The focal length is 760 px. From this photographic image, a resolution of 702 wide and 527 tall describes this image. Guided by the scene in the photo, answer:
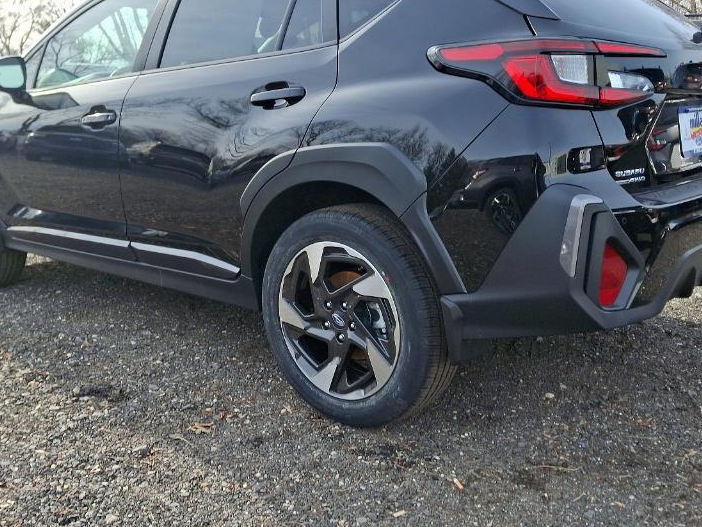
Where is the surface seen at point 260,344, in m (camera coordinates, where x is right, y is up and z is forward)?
(-0.44, -0.39, 3.64)

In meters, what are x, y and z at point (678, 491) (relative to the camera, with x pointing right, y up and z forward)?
(1.01, -0.70, 2.39)

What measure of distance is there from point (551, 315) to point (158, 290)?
9.39 feet

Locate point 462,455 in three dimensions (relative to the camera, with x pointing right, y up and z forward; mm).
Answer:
(381, -656, 2623)

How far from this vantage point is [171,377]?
3299 mm

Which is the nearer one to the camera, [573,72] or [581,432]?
[573,72]

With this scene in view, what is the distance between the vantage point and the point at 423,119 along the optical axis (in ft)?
7.77

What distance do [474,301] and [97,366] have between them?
1.90 metres

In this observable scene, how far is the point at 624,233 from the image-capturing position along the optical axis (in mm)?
2270

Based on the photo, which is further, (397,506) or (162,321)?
(162,321)

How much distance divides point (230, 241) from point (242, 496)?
1.05 meters

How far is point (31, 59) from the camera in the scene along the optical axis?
4.12m

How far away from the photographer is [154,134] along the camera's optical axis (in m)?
3.21

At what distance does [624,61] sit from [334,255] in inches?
45.1

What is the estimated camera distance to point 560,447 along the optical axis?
2.67m

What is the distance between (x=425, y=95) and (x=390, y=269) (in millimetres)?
576

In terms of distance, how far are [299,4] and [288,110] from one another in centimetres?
46

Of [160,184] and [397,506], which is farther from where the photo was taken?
[160,184]

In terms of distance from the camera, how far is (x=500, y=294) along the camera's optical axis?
2.34 metres

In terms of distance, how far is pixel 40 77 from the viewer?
159 inches

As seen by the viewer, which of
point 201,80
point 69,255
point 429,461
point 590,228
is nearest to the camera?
point 590,228

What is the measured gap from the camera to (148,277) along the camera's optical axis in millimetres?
3530

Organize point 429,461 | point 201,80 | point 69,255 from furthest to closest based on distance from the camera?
point 69,255, point 201,80, point 429,461
